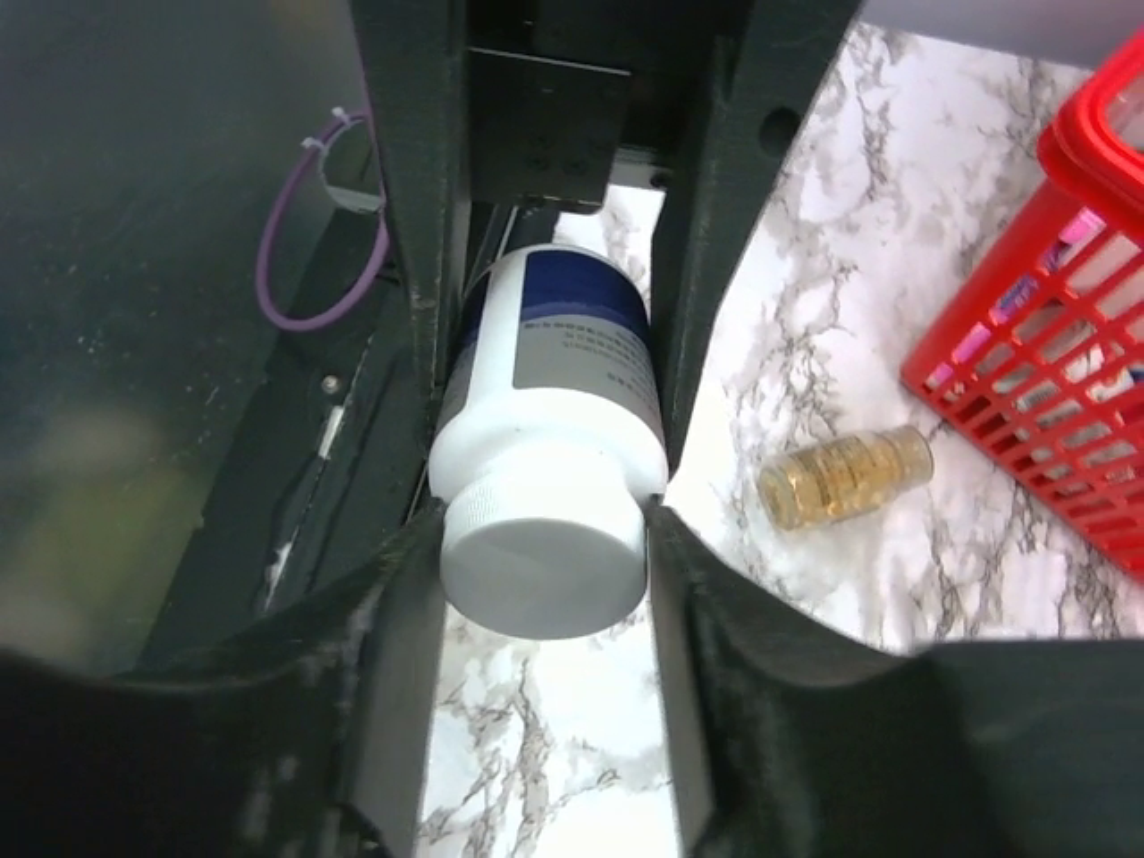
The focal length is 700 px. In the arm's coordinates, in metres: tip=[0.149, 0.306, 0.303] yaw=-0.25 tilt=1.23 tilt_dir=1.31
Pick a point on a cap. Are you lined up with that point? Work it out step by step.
Cap: pixel (546, 569)
Going straight down, the gripper lands at: (548, 525)
Error right in the image ≈ -0.001 m
Error up in the image ≈ -0.013 m
Image right, in the arm's axes = (cos(yaw), sin(yaw)) = (cos(-0.25), sin(-0.25)) = (0.969, -0.247)
Image up, in the arm's axes = (-sin(yaw), cos(yaw)) = (0.247, 0.969)
Move = error right · image right + error up · image up = -0.001 · (0.969, -0.247) + (-0.013) · (0.247, 0.969) = (-0.004, -0.012) m
Target = tip + move = (0.149, 0.306) + (-0.004, -0.012) = (0.145, 0.294) m
Length of the move = √((-0.004)² + (-0.012)²) = 0.013 m
Lined up (within 0.02 m)? 0.013 < 0.02, so yes
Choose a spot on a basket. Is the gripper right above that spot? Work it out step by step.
Basket: pixel (1055, 340)
Going straight down, the gripper lands at: (548, 525)
Error right in the image ≈ 0.248 m
Error up in the image ≈ 0.126 m
Image right, in the arm's axes = (cos(yaw), sin(yaw)) = (cos(-0.25), sin(-0.25)) = (0.969, -0.247)
Image up, in the arm's axes = (-sin(yaw), cos(yaw)) = (0.247, 0.969)
Move = error right · image right + error up · image up = 0.248 · (0.969, -0.247) + 0.126 · (0.247, 0.969) = (0.271, 0.061) m
Target = tip + move = (0.149, 0.306) + (0.271, 0.061) = (0.420, 0.367) m
Length of the move = √(0.271² + 0.061²) = 0.278 m
Lined up (within 0.02 m)? 0.278 ≥ 0.02, so no
